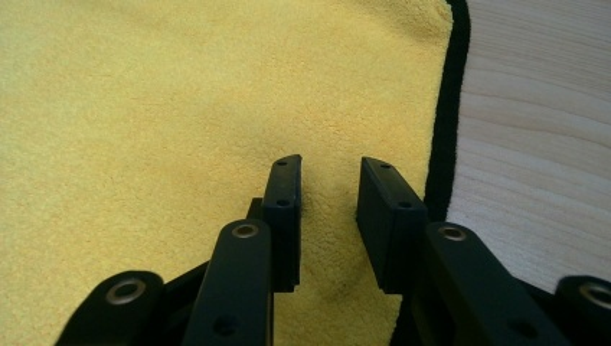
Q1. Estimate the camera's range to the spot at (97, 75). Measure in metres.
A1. It's 0.14 m away.

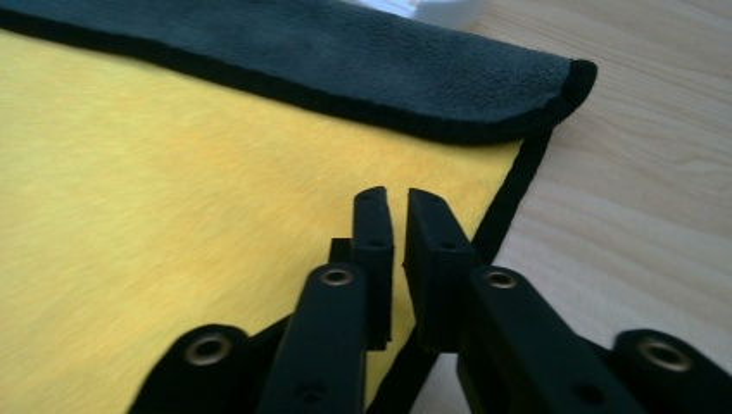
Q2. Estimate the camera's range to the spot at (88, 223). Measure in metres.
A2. It's 0.14 m away.

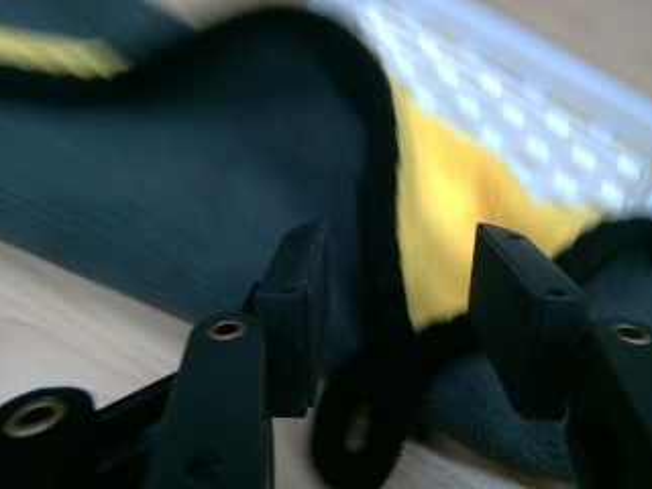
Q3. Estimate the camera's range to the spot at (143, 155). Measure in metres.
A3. It's 0.16 m away.

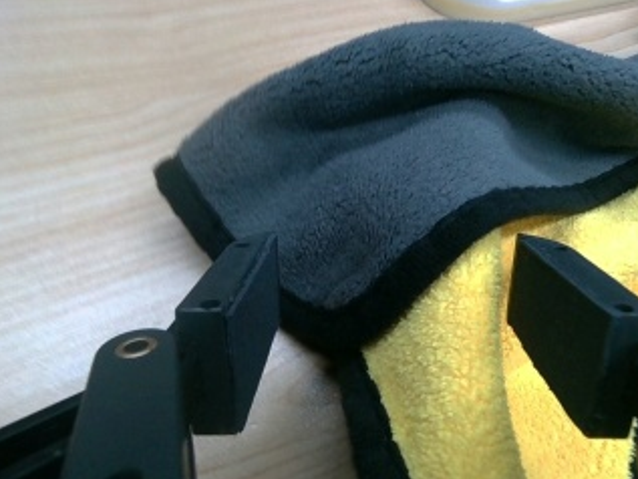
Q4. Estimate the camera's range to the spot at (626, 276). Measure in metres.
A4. It's 0.12 m away.

